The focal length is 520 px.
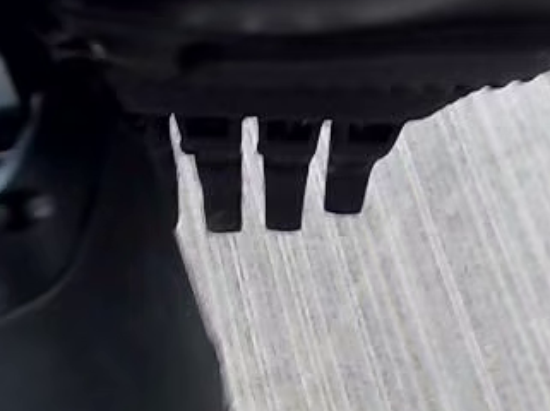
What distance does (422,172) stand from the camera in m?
0.567

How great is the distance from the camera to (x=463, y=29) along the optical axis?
0.062m

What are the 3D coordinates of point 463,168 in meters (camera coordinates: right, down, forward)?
(0.204, -0.040, 0.557)

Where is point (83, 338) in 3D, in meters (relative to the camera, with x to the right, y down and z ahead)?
(-0.023, 0.016, 0.062)

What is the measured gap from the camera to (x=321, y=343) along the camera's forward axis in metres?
0.541

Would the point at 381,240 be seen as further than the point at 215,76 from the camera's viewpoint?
Yes

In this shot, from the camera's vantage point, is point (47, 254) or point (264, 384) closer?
point (47, 254)

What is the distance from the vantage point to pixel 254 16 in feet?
0.184

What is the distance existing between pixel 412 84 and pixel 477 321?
0.490 meters

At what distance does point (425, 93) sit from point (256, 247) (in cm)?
51.5

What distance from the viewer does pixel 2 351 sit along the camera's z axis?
56mm

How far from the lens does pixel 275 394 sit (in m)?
0.538

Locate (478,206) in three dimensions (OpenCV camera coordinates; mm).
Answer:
(215, 1, 542)

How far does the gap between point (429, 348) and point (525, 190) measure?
19.1 cm

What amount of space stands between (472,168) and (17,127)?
1.820ft

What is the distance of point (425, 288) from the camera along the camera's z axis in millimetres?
531

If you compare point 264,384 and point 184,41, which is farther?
point 264,384

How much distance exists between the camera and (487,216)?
0.537m

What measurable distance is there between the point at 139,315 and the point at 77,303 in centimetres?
1.1

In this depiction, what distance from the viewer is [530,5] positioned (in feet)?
0.198
